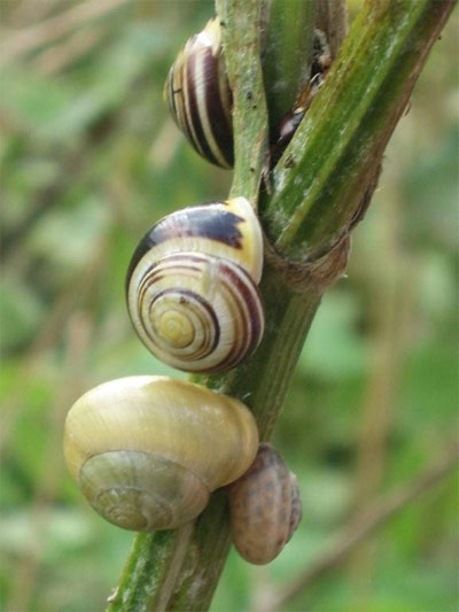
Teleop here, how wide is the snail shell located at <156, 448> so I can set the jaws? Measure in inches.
about 0.8 inches

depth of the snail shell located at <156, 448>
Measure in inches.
about 6.6 inches

